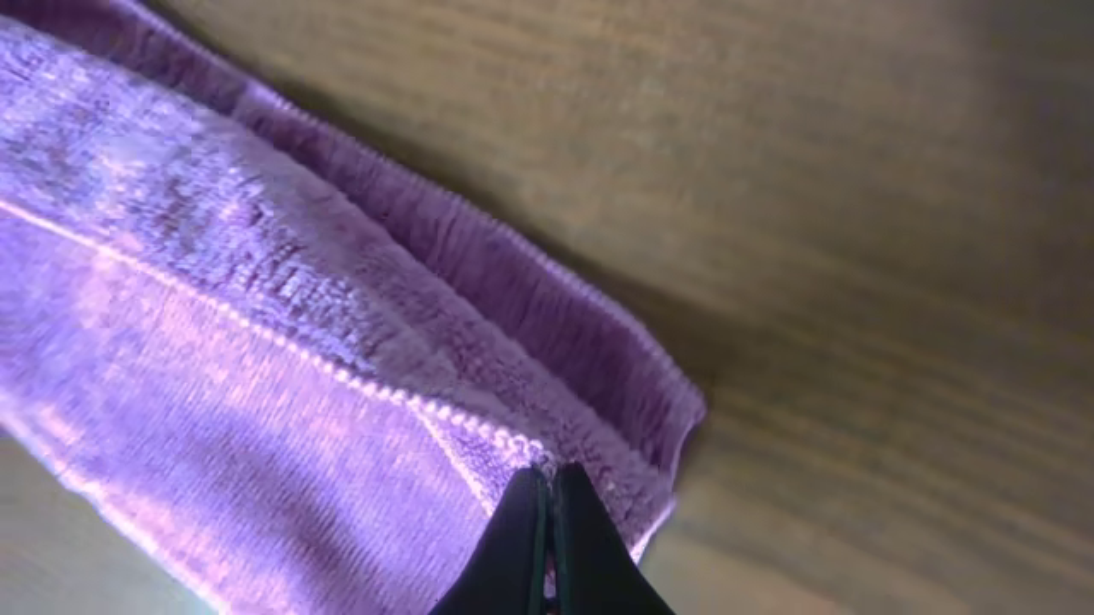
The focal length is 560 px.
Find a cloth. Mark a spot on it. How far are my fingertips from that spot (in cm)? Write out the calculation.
Where the fingertips would meet: at (540, 508), depth ~ 9.5 cm
Cloth: at (224, 325), depth ~ 15.4 cm
Ahead = object depth - fingertip depth = 15.4 - 9.5 = 5.9 cm
Right of the fingertips ~ -8.8 cm
Down from the fingertips ~ -2.9 cm
Distance = sqrt(ahead**2 + right**2 + down**2) = sqrt(5.9**2 + (-8.8)**2 + (-2.9)**2) = 11.0 cm
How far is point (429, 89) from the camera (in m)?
0.15
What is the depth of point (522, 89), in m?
0.15
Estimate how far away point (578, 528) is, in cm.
6.9
